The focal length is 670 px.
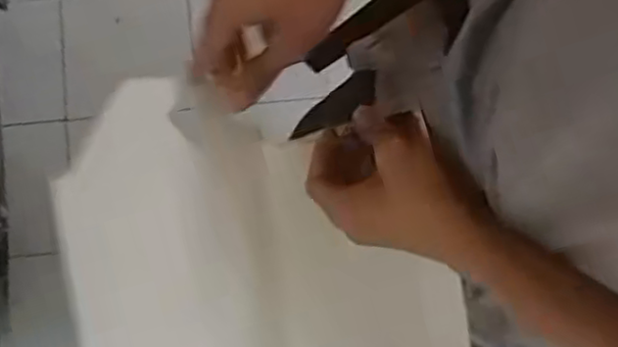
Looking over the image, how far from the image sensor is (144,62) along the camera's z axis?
157.1 centimetres

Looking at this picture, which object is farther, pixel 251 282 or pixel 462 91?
pixel 251 282

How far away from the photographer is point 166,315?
579 millimetres

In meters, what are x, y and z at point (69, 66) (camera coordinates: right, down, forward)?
(-0.560, -0.252, 1.525)

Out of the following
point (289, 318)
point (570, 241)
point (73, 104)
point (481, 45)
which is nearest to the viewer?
point (570, 241)

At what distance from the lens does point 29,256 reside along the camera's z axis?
1381mm

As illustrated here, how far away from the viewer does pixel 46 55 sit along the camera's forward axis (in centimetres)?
151.2

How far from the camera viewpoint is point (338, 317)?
57.7cm

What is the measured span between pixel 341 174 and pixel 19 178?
110.1 cm

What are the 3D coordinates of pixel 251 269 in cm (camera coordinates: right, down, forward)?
(-5.2, 8.6, 60.3)

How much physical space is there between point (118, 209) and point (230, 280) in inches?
4.89

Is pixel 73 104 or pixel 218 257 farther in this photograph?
pixel 73 104

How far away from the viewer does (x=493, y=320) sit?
1.766 ft

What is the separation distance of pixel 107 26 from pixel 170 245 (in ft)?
3.680

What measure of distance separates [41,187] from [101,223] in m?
0.886

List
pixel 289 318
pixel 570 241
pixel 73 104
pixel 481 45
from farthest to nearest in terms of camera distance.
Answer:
1. pixel 73 104
2. pixel 289 318
3. pixel 481 45
4. pixel 570 241

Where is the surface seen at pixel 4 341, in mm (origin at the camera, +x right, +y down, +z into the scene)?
(-630, 349, 1316)

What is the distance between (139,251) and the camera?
1.968 ft

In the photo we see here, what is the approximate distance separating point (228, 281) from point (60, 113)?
1042 mm

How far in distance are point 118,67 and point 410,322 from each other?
119.9 centimetres

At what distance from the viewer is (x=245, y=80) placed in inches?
17.52

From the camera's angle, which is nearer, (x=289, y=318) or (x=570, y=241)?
(x=570, y=241)

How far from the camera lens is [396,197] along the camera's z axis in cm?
46.7
